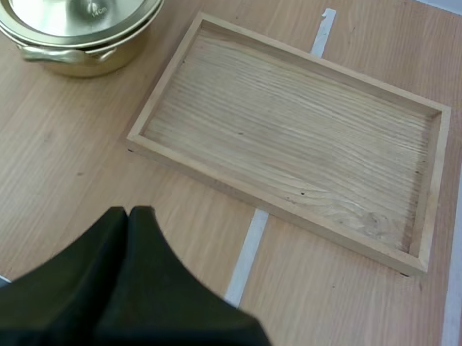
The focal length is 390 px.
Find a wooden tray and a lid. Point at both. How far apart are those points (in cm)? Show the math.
Wooden tray: at (310, 140), depth ≈ 35.8 cm
Lid: at (39, 7), depth ≈ 33.6 cm
Difference across the image ≈ 27.0 cm
Depth difference = 35.8 − 33.6 = 2.2 cm
Straight-line distance = √(difference across the image² + depth difference²) = √(27.0² + 2.2²) = 27.1 cm
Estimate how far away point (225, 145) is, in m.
0.35
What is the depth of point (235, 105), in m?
0.37
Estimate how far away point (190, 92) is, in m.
0.38
